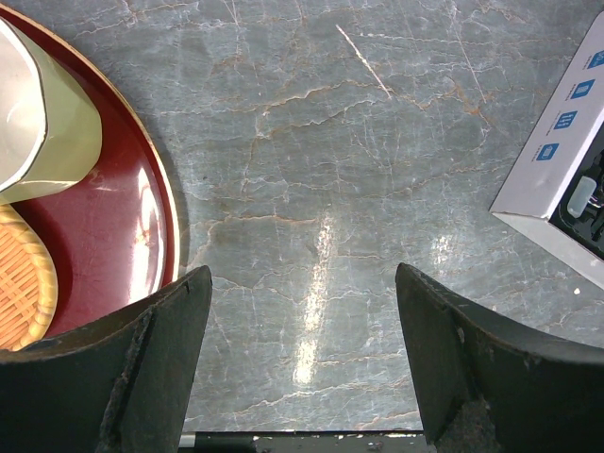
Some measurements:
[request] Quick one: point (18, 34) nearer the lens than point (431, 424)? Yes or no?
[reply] No.
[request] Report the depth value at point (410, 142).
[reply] 12.0 in.
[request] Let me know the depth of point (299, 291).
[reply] 11.8 in.
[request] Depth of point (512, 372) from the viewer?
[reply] 2.6 in.
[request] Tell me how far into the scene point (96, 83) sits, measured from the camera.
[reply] 9.1 in.
